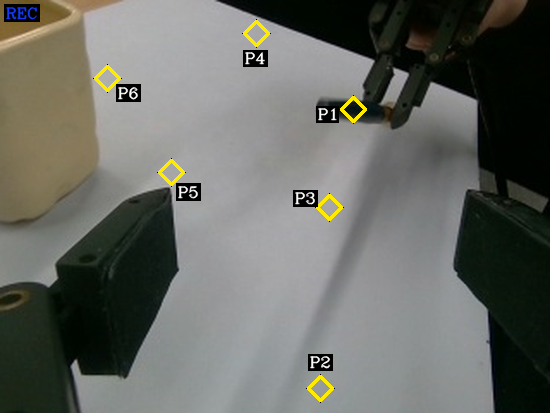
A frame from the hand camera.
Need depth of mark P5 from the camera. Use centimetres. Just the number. 29.3
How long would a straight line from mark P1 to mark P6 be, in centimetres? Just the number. 26.0
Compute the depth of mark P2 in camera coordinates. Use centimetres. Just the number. 20.3
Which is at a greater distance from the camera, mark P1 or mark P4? mark P4
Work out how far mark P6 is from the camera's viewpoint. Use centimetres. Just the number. 36.5
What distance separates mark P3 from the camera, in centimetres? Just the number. 30.6
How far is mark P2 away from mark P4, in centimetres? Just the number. 46.2
